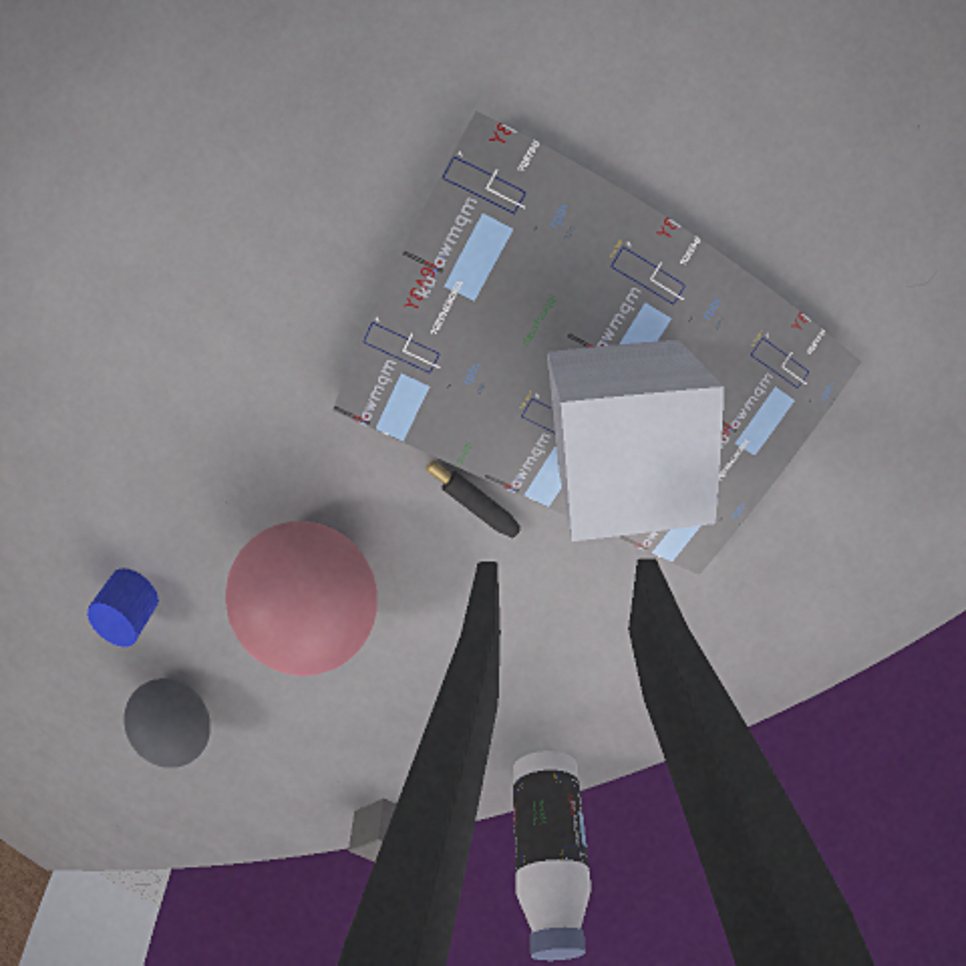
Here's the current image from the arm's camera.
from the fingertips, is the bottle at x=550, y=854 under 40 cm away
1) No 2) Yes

2

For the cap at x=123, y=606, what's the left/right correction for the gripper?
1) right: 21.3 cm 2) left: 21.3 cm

2

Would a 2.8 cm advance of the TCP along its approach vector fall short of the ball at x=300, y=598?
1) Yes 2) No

1

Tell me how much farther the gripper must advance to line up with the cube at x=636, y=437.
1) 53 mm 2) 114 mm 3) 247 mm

1

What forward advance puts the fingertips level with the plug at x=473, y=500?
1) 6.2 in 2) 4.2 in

2

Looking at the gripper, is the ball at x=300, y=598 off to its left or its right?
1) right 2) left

2

